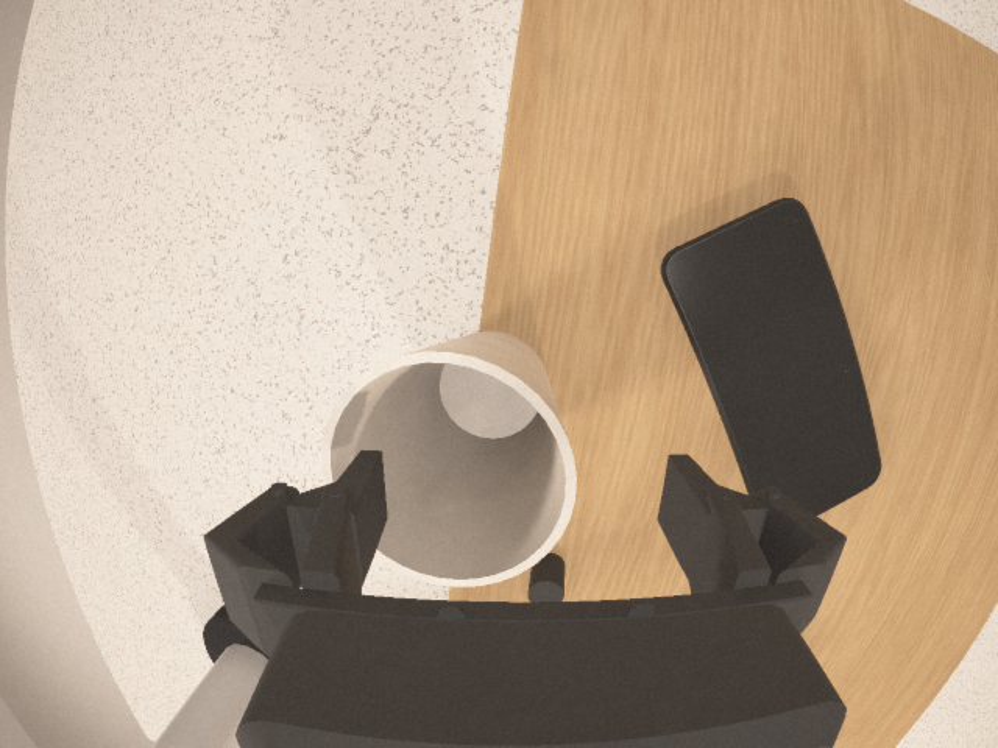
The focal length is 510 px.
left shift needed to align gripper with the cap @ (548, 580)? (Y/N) N
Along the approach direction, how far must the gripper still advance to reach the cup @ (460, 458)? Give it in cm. 6.6 cm forward.
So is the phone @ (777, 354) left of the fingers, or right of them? That's right.
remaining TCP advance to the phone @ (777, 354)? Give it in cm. Roughly 6.8 cm.
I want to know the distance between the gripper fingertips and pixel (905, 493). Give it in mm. It measures 238 mm.
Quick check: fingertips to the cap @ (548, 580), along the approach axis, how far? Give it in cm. I'd say 6.1 cm.
